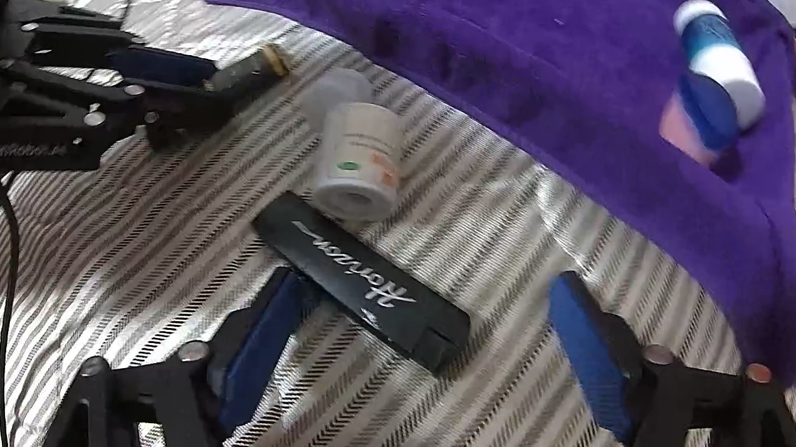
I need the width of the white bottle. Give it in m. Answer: 0.030
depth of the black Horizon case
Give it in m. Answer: 0.110
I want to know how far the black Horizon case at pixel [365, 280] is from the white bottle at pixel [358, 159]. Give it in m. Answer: 0.036
